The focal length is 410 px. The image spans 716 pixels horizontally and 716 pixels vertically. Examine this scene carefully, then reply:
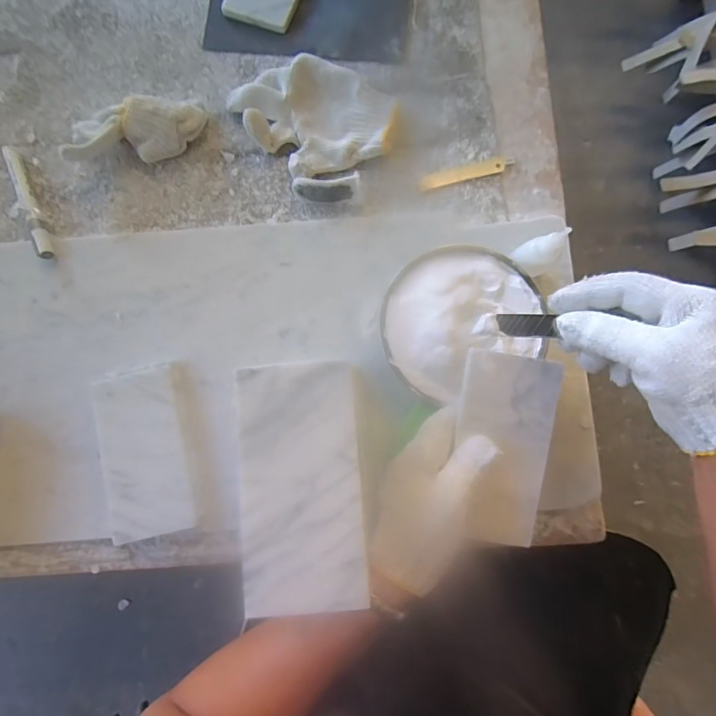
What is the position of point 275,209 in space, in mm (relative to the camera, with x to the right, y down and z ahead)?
(-89, -160, 438)

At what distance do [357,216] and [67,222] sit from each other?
0.31 m

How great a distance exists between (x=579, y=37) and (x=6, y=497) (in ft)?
5.74

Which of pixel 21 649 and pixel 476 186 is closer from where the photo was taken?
pixel 476 186

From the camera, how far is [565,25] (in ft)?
4.15

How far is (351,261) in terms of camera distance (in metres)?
0.42

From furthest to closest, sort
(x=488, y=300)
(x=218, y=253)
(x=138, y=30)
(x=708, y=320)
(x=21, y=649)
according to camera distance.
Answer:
(x=21, y=649) → (x=138, y=30) → (x=218, y=253) → (x=488, y=300) → (x=708, y=320)

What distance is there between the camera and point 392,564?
0.930 ft

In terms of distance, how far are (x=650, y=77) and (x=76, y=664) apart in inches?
91.38

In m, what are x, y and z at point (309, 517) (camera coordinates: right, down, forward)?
(-0.030, 0.099, 0.251)

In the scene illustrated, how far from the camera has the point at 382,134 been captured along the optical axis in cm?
43.5

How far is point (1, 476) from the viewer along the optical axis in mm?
386

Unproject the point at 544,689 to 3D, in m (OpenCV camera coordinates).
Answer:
(0.203, 0.362, 0.443)

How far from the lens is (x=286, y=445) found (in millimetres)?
257

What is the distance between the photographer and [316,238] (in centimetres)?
42.2

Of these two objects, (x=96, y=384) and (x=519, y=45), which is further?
(x=519, y=45)

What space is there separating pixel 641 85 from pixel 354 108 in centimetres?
132.0

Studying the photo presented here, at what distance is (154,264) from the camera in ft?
1.38

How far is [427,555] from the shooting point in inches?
10.93

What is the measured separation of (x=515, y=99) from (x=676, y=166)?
1119mm

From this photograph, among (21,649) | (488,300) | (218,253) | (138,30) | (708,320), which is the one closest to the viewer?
(708,320)

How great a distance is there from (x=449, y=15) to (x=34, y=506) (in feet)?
2.23

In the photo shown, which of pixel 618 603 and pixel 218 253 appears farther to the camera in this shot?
pixel 618 603
